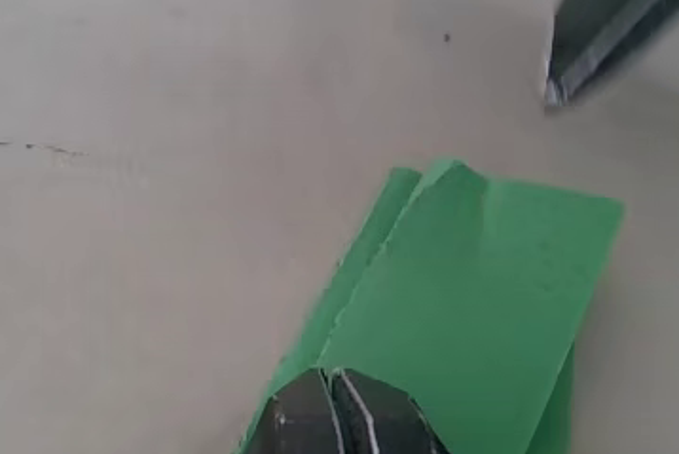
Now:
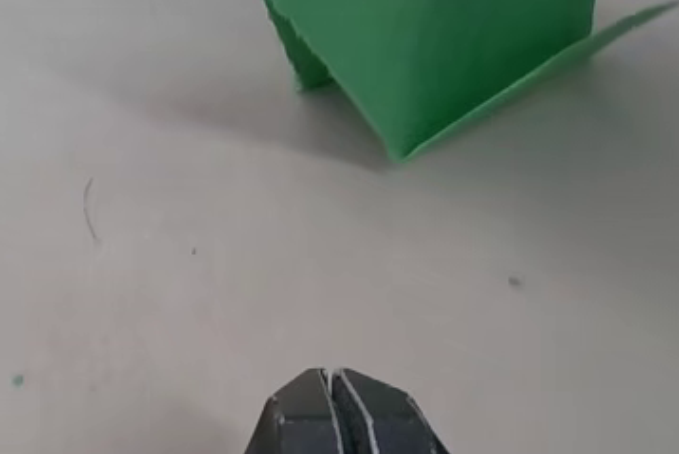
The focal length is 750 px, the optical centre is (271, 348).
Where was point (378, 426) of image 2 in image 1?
on the gripper
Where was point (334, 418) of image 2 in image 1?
on the gripper
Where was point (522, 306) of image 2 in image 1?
out of view
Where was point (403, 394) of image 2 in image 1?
on the gripper
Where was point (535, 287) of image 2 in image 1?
out of view
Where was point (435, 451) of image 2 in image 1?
on the gripper
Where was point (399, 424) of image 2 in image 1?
on the gripper
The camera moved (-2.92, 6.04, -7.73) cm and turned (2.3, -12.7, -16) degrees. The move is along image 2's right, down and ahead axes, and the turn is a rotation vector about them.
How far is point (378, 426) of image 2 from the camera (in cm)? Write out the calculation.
In image 1: it moves with the camera, so can't triangulate
Estimated depth: about 7.3 cm
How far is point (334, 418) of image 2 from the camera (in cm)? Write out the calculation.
In image 1: it moves with the camera, so can't triangulate
Estimated depth: about 7.5 cm
